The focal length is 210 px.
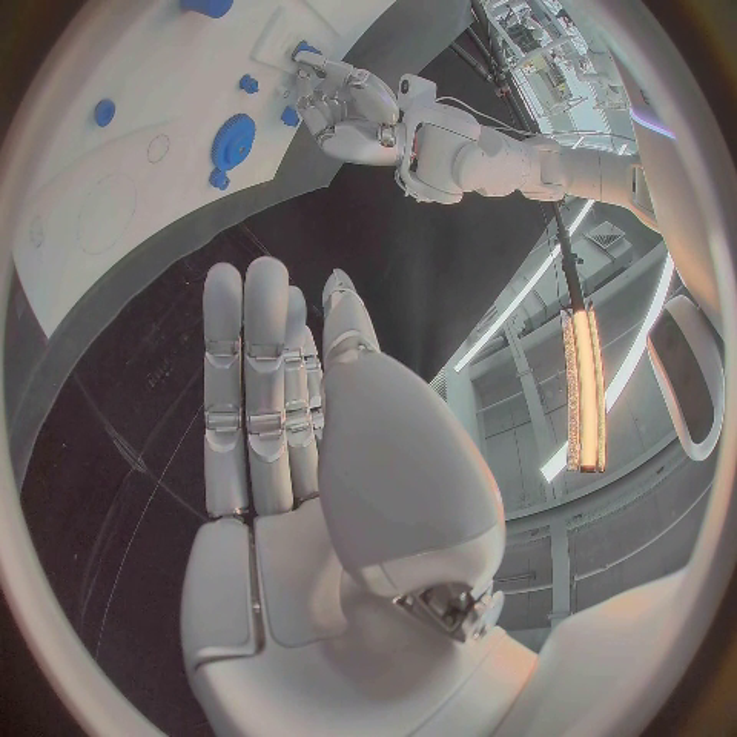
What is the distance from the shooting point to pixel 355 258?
1.03 meters

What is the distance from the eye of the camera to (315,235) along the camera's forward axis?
3.065ft

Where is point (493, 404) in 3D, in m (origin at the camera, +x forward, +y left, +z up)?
(2.517, -1.834, -0.404)

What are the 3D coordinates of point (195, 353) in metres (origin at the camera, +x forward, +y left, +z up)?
(0.617, 0.604, 0.042)

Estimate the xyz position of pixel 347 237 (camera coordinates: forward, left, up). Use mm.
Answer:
(964, 67, 527)

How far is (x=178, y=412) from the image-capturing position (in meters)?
0.54

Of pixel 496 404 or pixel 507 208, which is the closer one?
pixel 507 208

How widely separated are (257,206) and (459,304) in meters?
1.21

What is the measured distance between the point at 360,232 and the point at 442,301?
1.977ft

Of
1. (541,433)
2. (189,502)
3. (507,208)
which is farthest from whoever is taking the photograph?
(541,433)

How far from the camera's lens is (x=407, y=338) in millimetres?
1311

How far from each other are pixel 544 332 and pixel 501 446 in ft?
4.76

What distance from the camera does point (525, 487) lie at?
1853 mm

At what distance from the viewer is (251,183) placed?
0.27m

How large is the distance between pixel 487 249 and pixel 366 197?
765 millimetres

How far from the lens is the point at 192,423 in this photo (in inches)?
22.60

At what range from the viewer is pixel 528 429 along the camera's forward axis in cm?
213.3

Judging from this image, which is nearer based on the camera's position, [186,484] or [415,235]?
[186,484]

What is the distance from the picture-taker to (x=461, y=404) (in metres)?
2.35

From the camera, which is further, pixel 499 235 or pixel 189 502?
pixel 499 235

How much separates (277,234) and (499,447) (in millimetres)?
2994

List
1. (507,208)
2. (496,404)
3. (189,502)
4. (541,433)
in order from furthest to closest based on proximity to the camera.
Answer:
(496,404) → (541,433) → (507,208) → (189,502)

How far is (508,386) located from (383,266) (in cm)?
248.7
